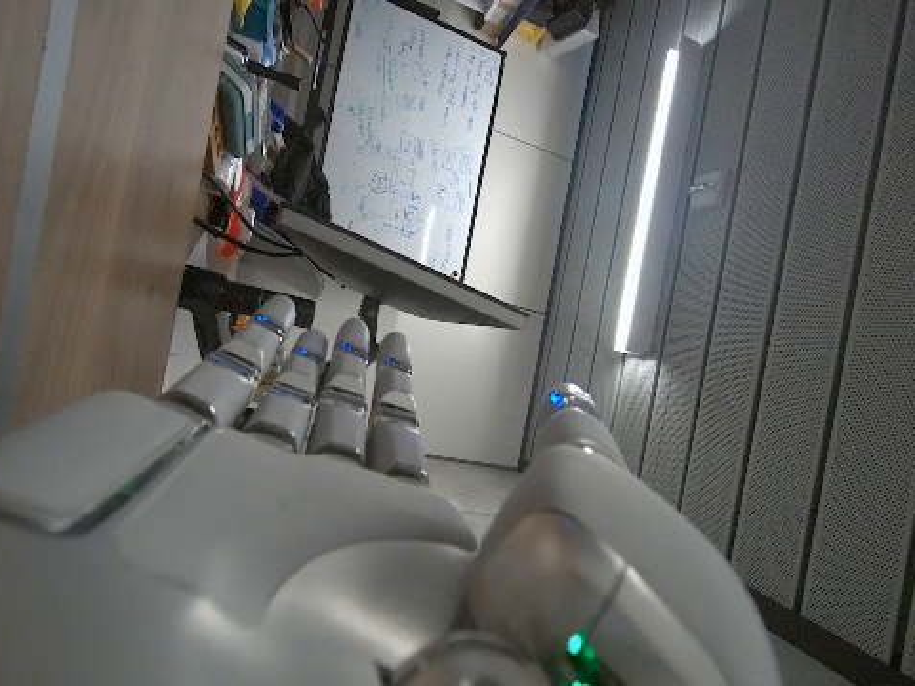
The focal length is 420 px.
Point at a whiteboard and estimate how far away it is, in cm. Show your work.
Location: (418, 84)
Endpoints: (329, 121), (485, 151)
Apparent size = √((485 − 329)² + (151 − 121)²) = 159 px
True size ≈ 76.3 cm
Depth = focal length × true size ÷ apparent size = 420 × 76.3 ÷ 159 = 201.5 cm
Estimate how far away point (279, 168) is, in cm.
145.3
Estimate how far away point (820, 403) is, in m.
1.203
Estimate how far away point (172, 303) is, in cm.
41.8
